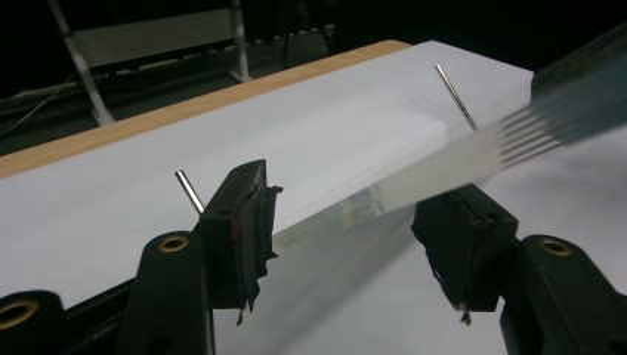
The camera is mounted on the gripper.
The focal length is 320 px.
> Does point (592, 210) fall at a range of less than 19 cm from the camera? Return a boolean.
False
> Point (14, 179) or point (228, 80), which one's closer? Use a full sentence.
Between point (228, 80) and point (14, 179), the one that comes first in depth is point (14, 179).
> Is point (586, 178) more remote from the camera than point (398, 225)? Return a boolean.
True
> Please report the distance between the lens and point (438, 232). Use a full sentence.
The camera sees point (438, 232) at a depth of 9.0 cm.
> What's the range from the camera to point (6, 120)? Use a full sentence.
The camera's distance to point (6, 120) comes out to 152.4 cm.
